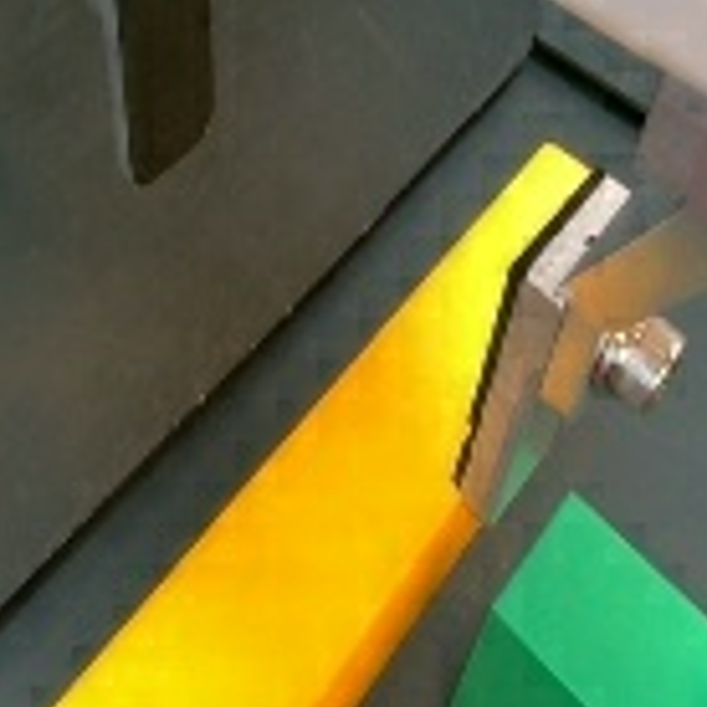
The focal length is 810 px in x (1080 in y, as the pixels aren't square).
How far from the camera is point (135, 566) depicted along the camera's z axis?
0.204m

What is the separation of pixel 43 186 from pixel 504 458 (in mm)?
128

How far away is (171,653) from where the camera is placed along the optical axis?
15.6cm

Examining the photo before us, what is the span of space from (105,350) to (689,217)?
0.485 ft

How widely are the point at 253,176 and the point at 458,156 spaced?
94mm

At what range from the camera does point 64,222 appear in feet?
0.652

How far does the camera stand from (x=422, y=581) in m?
0.188

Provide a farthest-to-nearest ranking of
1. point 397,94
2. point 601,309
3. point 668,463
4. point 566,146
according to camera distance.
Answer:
1. point 566,146
2. point 397,94
3. point 668,463
4. point 601,309

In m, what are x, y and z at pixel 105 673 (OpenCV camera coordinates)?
(-0.049, 0.048, 0.152)

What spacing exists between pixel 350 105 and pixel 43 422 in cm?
12.6

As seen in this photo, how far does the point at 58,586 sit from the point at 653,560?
0.160 metres

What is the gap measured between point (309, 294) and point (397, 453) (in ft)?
0.272

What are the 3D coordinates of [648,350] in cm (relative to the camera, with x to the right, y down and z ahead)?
(3.9, 0.0, 11.2)

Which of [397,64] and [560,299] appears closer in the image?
[560,299]

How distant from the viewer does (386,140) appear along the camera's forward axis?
27.3 cm

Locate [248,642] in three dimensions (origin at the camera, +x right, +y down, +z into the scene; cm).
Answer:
(-2.1, 4.4, 15.9)

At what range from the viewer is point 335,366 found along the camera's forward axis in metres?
0.246

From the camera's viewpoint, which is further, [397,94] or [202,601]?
[397,94]

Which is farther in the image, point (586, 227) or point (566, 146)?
point (566, 146)

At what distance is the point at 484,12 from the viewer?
0.305 m

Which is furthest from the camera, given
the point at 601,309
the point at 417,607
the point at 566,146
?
the point at 566,146

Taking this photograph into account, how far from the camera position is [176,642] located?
0.157 m

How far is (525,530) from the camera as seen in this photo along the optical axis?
22.5 cm
